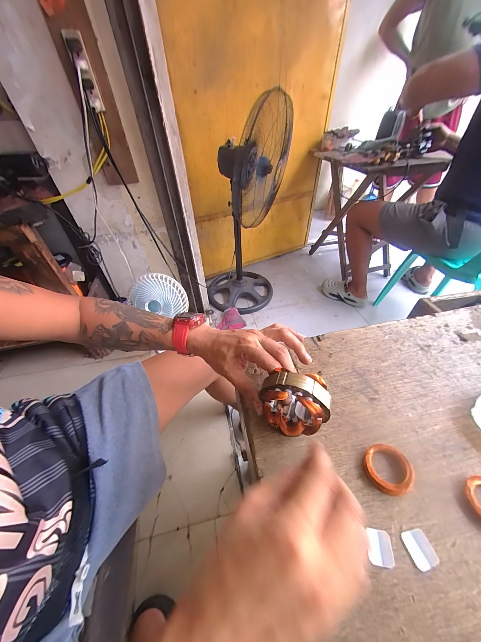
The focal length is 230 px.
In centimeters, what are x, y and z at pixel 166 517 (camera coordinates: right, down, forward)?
(-19.6, 52.1, 60.0)

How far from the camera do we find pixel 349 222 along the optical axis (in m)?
1.227

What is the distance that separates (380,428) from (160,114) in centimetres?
94.2

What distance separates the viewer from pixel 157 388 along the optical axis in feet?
1.534

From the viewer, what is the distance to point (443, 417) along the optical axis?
0.916 ft

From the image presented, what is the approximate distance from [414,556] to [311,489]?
14.3 centimetres

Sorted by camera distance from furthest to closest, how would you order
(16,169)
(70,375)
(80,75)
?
(70,375)
(16,169)
(80,75)

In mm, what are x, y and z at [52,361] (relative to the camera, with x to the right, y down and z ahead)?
(-801, 174, 968)

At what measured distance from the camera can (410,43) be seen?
52.41 inches

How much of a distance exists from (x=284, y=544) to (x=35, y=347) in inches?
47.62

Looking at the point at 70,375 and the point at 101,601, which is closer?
the point at 101,601

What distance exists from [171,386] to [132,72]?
87.4 centimetres

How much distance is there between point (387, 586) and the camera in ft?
0.616

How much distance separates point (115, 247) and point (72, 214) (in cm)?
16.1

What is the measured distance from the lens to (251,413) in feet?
0.951

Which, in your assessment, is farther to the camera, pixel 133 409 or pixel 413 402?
pixel 133 409

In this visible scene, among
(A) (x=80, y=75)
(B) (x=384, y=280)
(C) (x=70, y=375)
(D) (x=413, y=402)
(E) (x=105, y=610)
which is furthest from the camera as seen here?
(B) (x=384, y=280)

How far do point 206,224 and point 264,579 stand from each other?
1.561 metres

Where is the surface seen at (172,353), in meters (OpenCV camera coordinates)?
(-0.155, 0.074, 0.512)

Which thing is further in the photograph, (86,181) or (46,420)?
(86,181)

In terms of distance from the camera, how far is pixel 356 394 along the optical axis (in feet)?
1.003

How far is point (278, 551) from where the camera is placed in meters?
0.133

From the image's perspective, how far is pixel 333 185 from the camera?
231.0 cm
